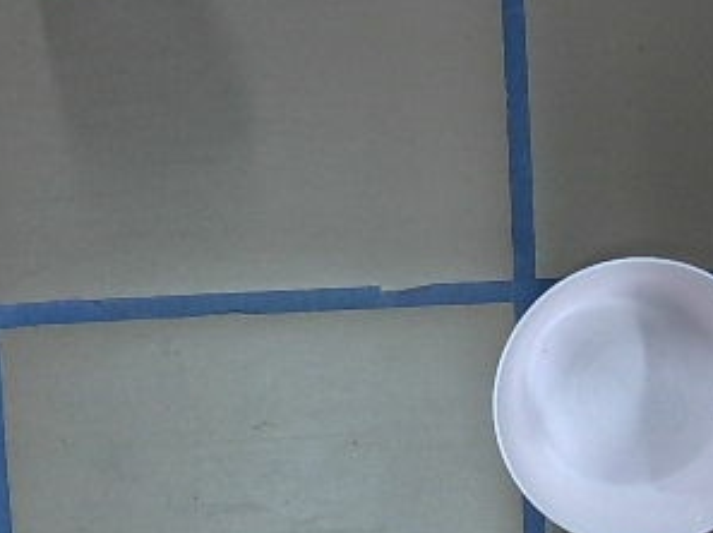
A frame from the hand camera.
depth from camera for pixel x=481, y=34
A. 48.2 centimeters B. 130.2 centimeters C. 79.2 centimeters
A
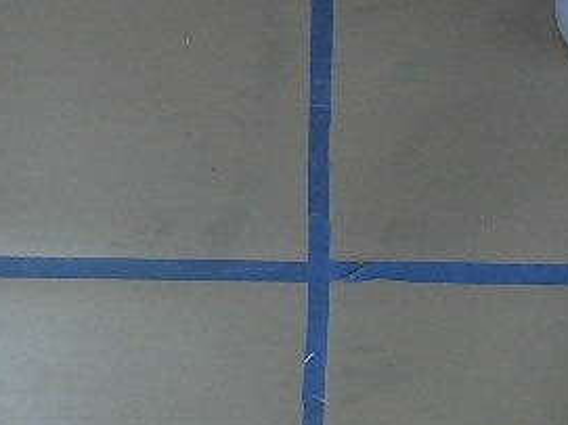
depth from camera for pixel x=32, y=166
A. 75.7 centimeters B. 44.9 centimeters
B
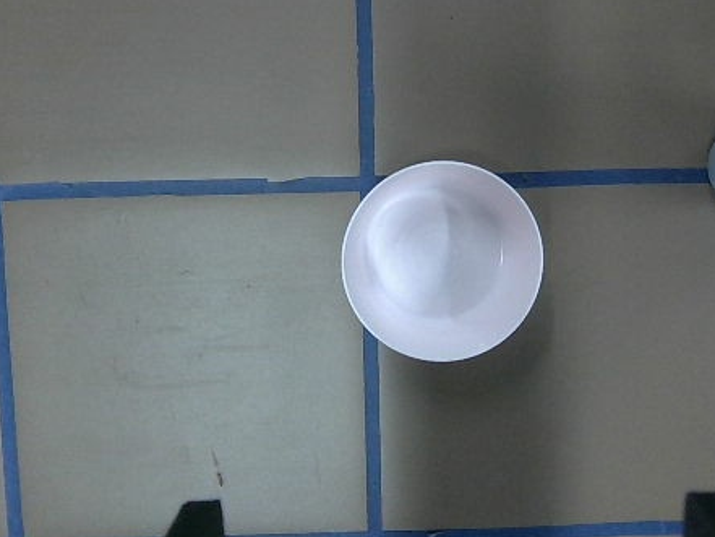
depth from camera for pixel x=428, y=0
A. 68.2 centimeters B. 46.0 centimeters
B
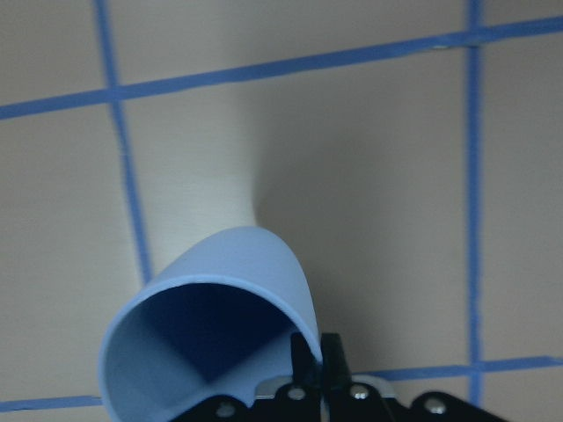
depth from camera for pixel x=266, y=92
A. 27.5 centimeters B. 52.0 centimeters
A
